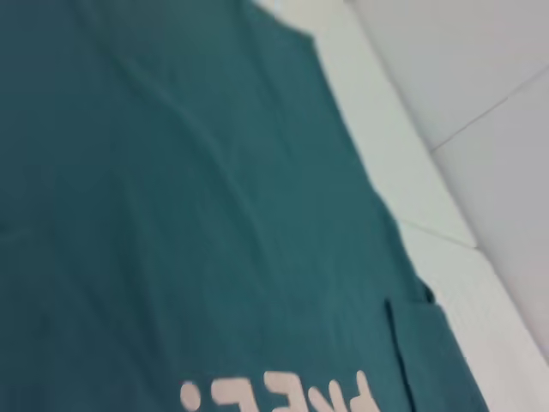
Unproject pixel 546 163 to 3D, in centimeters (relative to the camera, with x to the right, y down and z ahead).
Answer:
(41.2, -6.9, 78.3)

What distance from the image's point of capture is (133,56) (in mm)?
383

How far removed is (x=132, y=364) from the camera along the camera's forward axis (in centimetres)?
24.1

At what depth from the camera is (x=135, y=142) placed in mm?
330

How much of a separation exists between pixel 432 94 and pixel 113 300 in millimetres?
807

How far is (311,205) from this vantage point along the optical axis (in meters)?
0.463

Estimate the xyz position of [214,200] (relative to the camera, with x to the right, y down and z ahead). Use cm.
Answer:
(-3.7, -0.6, 36.0)

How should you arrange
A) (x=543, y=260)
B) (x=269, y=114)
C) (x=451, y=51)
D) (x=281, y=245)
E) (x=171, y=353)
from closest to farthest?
(x=171, y=353), (x=281, y=245), (x=269, y=114), (x=543, y=260), (x=451, y=51)

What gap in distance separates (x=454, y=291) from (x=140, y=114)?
1.421ft

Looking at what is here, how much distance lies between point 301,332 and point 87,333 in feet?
0.515

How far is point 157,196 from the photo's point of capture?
318 mm

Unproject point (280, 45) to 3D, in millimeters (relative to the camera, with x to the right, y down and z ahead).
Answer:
(13, -194, 619)

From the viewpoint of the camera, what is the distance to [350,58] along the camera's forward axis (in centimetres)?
85.4

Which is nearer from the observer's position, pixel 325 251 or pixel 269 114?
pixel 325 251

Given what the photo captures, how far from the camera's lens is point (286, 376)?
0.315 metres

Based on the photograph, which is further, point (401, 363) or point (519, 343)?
point (519, 343)

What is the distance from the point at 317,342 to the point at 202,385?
115mm

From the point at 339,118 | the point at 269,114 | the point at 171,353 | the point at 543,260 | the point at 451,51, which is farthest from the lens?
the point at 451,51

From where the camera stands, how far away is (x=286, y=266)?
37.9 centimetres

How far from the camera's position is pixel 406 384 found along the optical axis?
41.2 cm

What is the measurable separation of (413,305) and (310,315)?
155mm

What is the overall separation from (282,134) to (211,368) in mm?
276

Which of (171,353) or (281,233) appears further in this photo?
(281,233)
